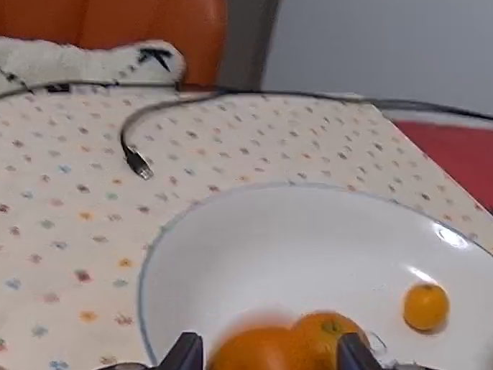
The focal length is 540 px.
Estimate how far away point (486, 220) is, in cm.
40.7
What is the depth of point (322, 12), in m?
1.489
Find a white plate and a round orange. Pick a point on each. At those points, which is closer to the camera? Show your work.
White plate: at (292, 252), depth ≈ 29.3 cm
Round orange: at (427, 304), depth ≈ 26.6 cm
Depths: 26.6 < 29.3
Closer to the camera: round orange
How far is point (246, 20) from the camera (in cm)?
172.5
